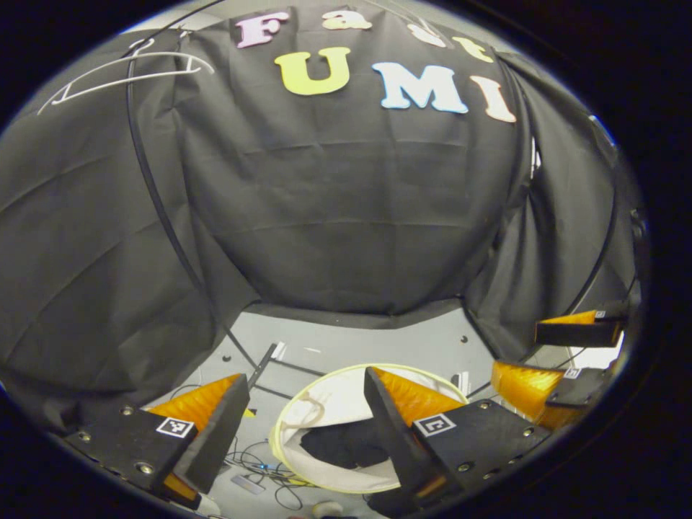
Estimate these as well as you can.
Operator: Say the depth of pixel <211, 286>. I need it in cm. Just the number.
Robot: 108.1
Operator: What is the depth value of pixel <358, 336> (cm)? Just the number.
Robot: 117.7
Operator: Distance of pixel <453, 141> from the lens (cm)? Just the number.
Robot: 81.3
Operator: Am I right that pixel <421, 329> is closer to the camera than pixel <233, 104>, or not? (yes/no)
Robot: No.
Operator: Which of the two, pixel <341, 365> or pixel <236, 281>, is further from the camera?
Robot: pixel <236, 281>
